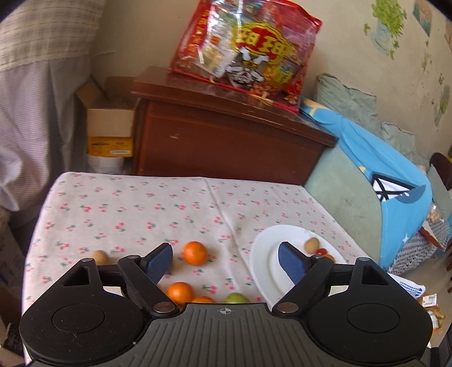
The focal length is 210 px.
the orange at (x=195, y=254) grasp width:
3.4 cm
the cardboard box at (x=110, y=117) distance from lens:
43.3 cm
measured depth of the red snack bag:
41.9 cm
